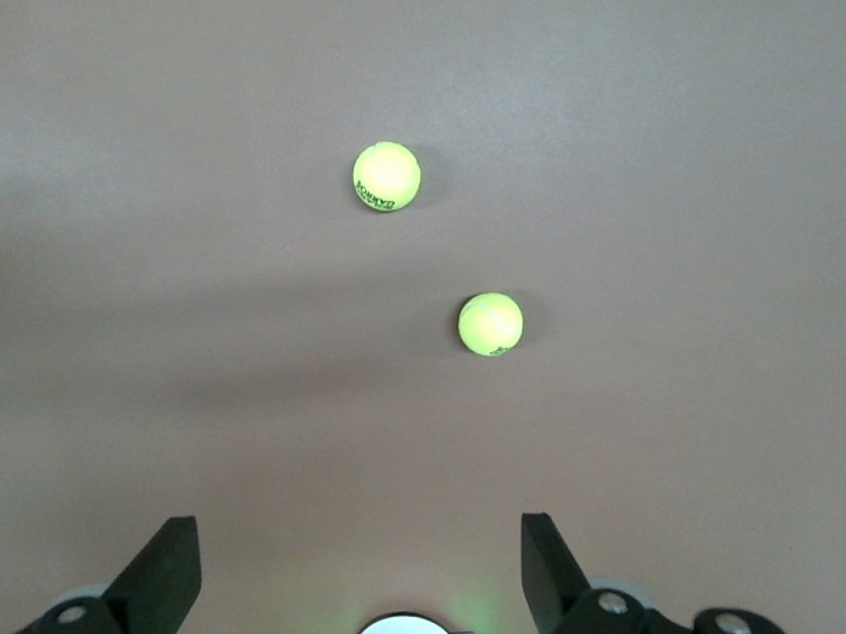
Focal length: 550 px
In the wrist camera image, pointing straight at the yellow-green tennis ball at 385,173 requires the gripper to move up.
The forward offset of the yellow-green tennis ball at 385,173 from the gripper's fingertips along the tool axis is 39 cm.
